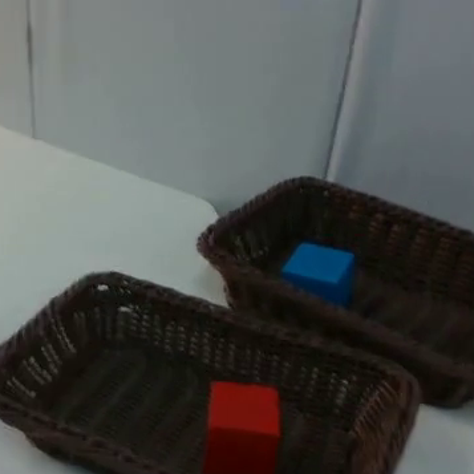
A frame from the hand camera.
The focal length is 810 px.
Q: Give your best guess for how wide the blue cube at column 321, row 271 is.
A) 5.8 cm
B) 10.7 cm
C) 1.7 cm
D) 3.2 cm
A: A) 5.8 cm
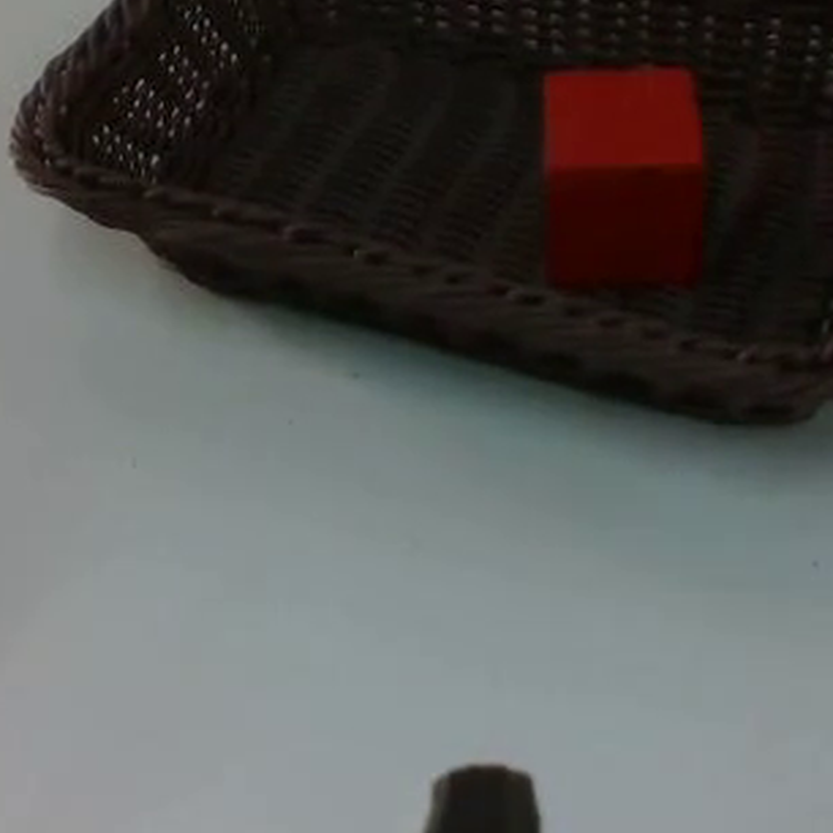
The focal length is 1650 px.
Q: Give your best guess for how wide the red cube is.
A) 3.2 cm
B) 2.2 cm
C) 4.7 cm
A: C) 4.7 cm
